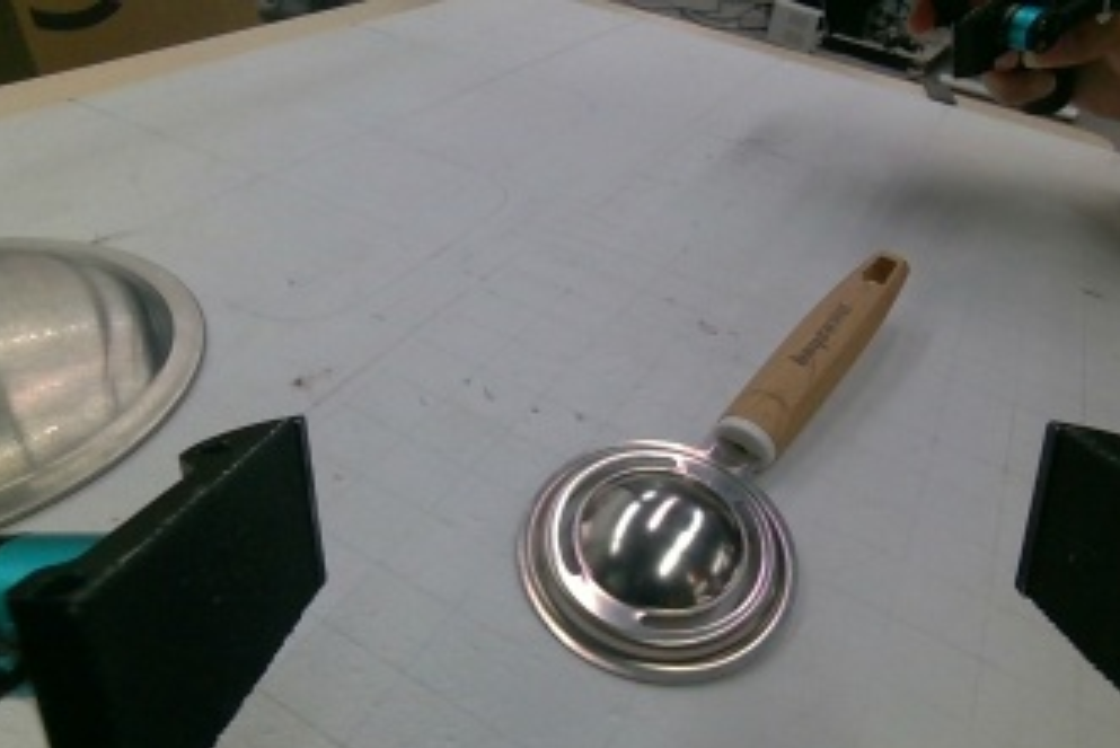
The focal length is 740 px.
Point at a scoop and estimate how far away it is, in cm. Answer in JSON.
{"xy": [651, 550], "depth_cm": 19.6}
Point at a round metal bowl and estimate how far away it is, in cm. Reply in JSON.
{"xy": [76, 323], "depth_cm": 23.6}
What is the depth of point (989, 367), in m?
0.287
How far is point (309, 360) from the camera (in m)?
0.241
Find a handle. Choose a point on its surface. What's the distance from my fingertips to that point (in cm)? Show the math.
Where the fingertips would meet: pixel (658, 454), depth ≈ 11.4 cm
Handle: pixel (783, 397), depth ≈ 22.6 cm
Ahead = object depth − fingertip depth = 22.6 − 11.4 = 11.2 cm
Right of the fingertips ≈ 4.8 cm
Down from the fingertips ≈ -1.0 cm
Total distance = √(ahead² + right² + down²) = √(11.2² + 4.8² + (-1.0)²) = 12.2 cm
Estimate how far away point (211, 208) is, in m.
0.305
